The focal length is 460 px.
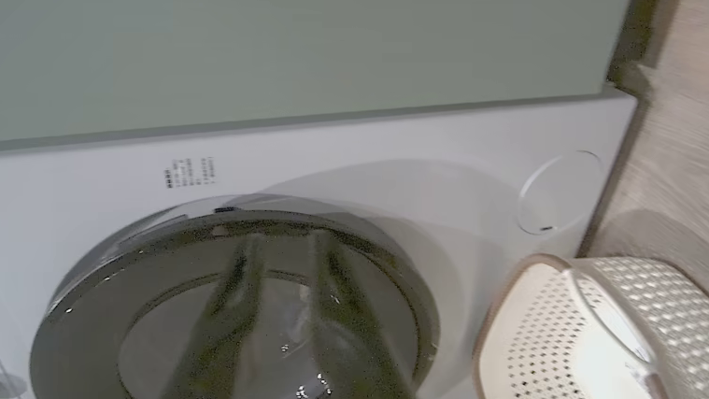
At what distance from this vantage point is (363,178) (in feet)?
1.558

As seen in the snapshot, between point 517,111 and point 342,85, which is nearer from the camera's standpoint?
point 342,85

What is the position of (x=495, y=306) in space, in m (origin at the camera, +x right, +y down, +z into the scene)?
(0.176, 0.136, 0.611)

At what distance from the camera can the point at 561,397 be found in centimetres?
67.5

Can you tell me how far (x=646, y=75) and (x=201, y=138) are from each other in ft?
1.641

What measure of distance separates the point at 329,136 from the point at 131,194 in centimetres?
19.6

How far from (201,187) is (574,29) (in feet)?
1.273

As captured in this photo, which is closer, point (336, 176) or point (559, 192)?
point (336, 176)

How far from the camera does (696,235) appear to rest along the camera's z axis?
1.702 ft

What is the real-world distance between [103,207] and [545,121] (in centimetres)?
45.7

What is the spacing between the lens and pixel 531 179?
0.547m

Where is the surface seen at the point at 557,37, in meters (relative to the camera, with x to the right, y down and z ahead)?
(0.192, -0.155, 0.460)

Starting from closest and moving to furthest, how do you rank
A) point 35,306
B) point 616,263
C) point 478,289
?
point 35,306
point 616,263
point 478,289

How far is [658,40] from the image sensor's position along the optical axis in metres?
0.534

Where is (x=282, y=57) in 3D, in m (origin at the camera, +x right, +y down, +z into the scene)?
(-0.062, -0.122, 0.386)

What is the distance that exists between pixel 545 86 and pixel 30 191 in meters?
0.505

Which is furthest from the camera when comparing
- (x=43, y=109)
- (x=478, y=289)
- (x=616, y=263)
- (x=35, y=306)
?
(x=478, y=289)

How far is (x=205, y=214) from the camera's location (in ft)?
1.449

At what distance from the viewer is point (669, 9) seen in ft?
1.691

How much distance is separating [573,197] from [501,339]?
0.711 feet

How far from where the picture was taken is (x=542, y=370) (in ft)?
2.258

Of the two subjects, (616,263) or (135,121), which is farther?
(616,263)

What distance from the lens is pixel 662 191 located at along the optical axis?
0.551 metres
